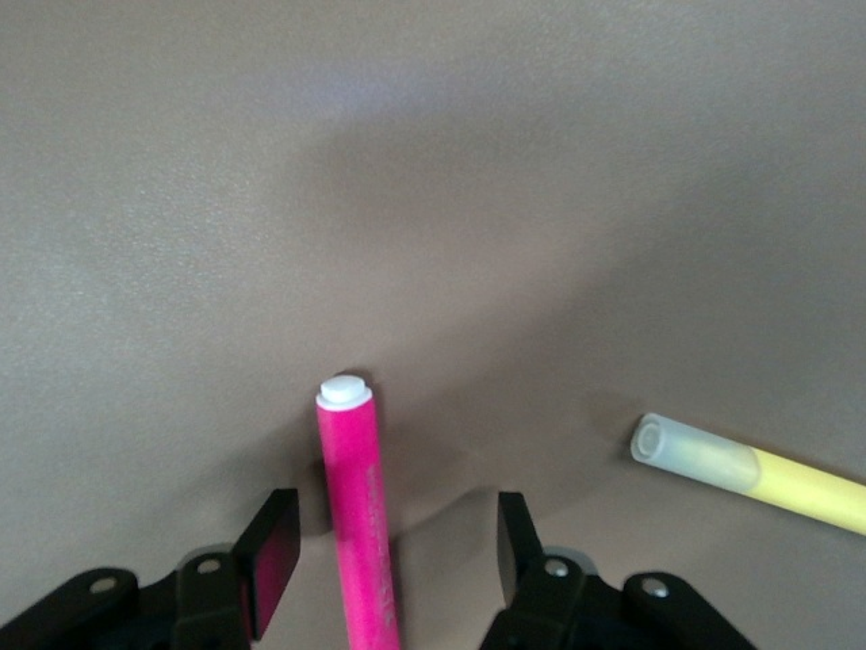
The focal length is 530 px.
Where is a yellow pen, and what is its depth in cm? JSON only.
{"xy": [758, 475], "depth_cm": 16.3}
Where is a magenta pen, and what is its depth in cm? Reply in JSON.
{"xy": [355, 513], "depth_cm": 14.6}
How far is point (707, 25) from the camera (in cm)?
13.8
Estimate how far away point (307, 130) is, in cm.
13.4
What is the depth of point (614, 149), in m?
0.143
